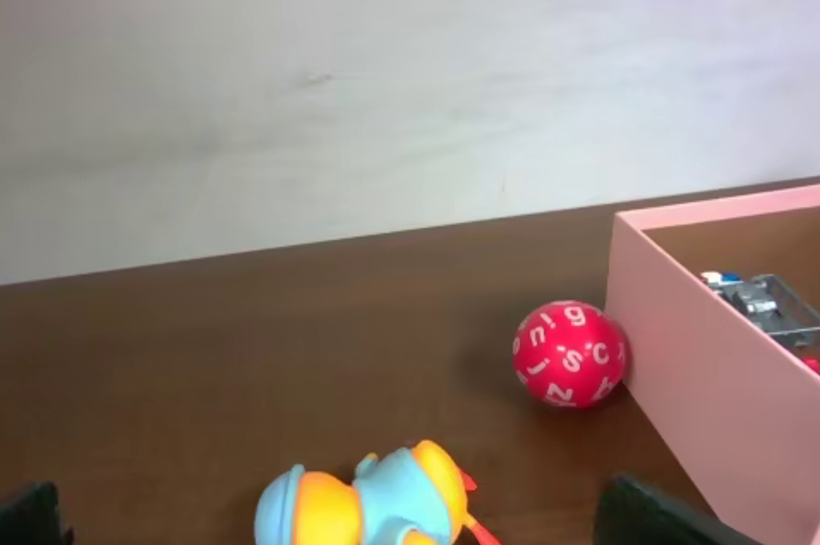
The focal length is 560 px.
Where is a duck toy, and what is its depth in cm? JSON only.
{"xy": [393, 516], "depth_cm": 24.9}
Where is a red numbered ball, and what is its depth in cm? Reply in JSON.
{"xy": [568, 341], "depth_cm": 31.8}
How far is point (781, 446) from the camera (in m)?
0.22
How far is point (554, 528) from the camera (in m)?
0.27
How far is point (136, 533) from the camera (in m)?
0.31
